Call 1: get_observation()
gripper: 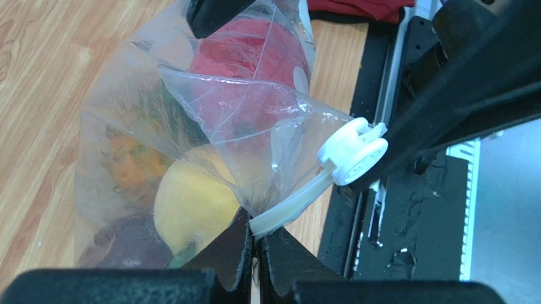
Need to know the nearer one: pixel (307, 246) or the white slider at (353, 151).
the white slider at (353, 151)

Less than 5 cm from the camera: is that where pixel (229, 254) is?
no

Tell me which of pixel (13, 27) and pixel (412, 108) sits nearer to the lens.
pixel (412, 108)

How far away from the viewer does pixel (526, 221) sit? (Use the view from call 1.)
41.1 cm

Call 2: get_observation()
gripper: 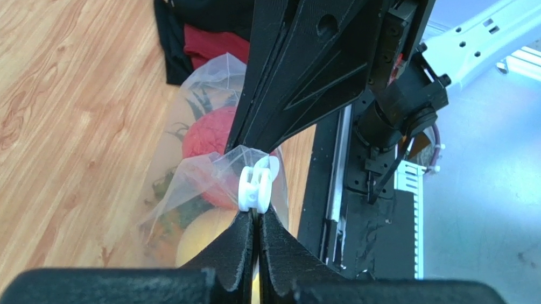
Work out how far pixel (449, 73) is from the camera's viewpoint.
37.8 cm

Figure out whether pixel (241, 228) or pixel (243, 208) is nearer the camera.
pixel (241, 228)

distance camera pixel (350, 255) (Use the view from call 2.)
42.9 cm

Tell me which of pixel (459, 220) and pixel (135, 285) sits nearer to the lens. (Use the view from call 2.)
pixel (135, 285)

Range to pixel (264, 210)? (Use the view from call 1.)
12.4 cm

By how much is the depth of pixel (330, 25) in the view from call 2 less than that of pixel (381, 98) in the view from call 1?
29.3 cm

